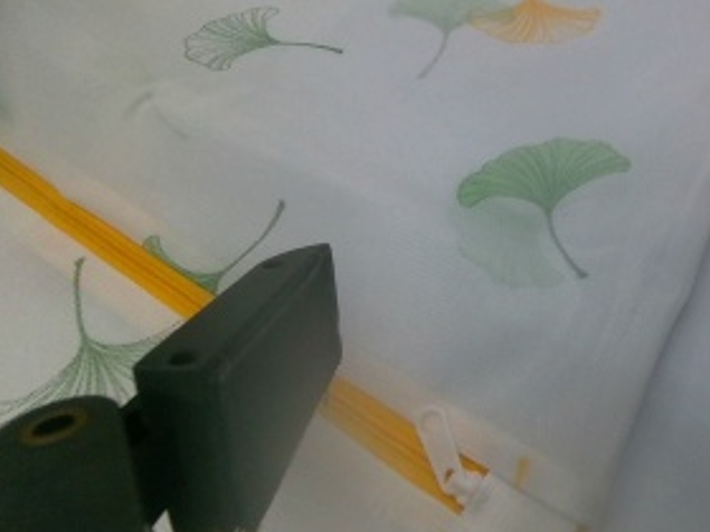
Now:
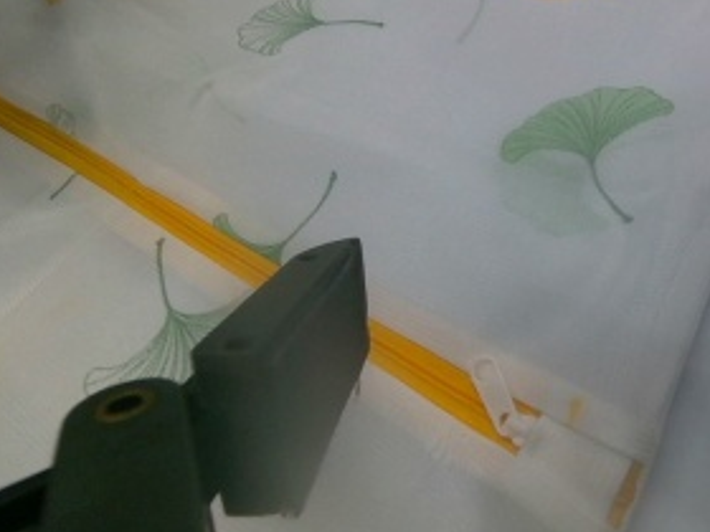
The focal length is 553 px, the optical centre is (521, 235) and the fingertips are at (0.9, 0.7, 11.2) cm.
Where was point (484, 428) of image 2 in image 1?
[427, 484]
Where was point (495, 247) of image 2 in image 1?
[448, 293]
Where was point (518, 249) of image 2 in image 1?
[471, 298]
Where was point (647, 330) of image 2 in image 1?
[597, 392]
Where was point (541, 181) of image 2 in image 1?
[497, 228]
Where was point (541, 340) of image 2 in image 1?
[491, 395]
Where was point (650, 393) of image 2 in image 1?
[598, 457]
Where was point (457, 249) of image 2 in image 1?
[409, 293]
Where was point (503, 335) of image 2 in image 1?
[452, 387]
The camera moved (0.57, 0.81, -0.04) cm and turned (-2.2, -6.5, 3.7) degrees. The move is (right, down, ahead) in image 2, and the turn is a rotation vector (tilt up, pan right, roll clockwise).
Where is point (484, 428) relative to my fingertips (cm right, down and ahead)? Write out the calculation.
Same point in image 1: (427, 484)
Lens distortion: small
Without the rotation = (427, 484) rotated by (2.2, 6.5, -3.7) degrees = (507, 460)
Parallax in y = 460 - 428 = 32 px
Pixels from centre = 460 - 235 = 225 px
Depth = (focal length × move down - pixels from centre × move ahead) / parallax = (553 × 0.81 - 225 × (-0.04)) / 32 = (447.93 - (-9)) / 32 = 456.93 / 32 = 14.3 cm
Right of the camera = (x - centre x) × depth / focal length = (484 - 521) × 14.3 / 553 = -1.0 cm
Down from the camera = (y - centre y) × depth / focal length = (428 - 235) × 14.3 / 553 = 5.0 cm
Offset = (right, down, depth) - fingertips = (-1.0, 5.0, 14.3) - (0.9, 0.7, 11.2) = (-1.9, 4.3, 3.1) cm
Is that point where the fingertips would close? no
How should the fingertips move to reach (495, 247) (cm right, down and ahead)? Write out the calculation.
Same point in image 1: (448, 293)
Lens distortion: small
Without the rotation = (448, 293) rotated by (2.2, 6.5, -3.7) degrees = (514, 274)
Parallax in y = 274 - 247 = 27 px
Pixels from centre = 274 - 235 = 39 px
Depth = (focal length × move down - pixels from centre × move ahead) / parallax = (553 × 0.81 - 39 × (-0.04)) / 27 = (447.93 - (-1.56)) / 27 = 449.49 / 27 = 16.6 cm
Right of the camera = (x - centre x) × depth / focal length = (495 - 521) × 16.6 / 553 = -0.8 cm
Down from the camera = (y - centre y) × depth / focal length = (247 - 235) × 16.6 / 553 = 0.4 cm
Offset = (right, down, depth) - fingertips = (-0.8, 0.4, 16.6) - (0.9, 0.7, 11.2) = (-1.7, -0.3, 5.4) cm
Is that point where the fingertips would close? no
